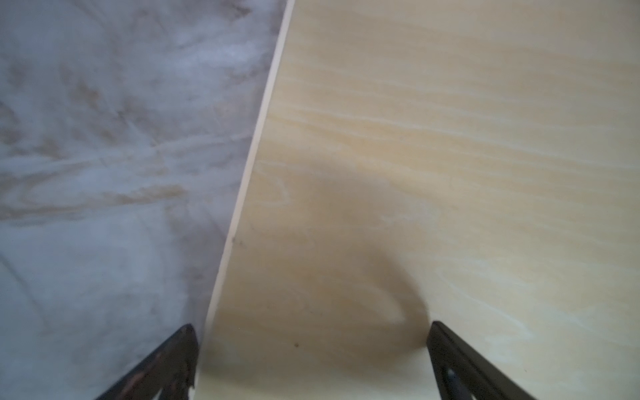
how far pixel x=330, y=163 from pixel x=425, y=97
Answer in cm. A rough figure will do. Answer in JSON.

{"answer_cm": 5}

Please report the distance between the lens and pixel x=425, y=97. Answer in cm. A rough figure will do. Answer in JSON.

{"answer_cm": 10}

what is distance of pixel x=557, y=214 to the camera
Answer in cm. A rough figure will do. Answer in JSON.

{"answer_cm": 10}

Kindly provide the distance between pixel x=552, y=256 and pixel x=107, y=293. Answer in cm. A rough figure will do. Answer in JSON.

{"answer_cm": 19}

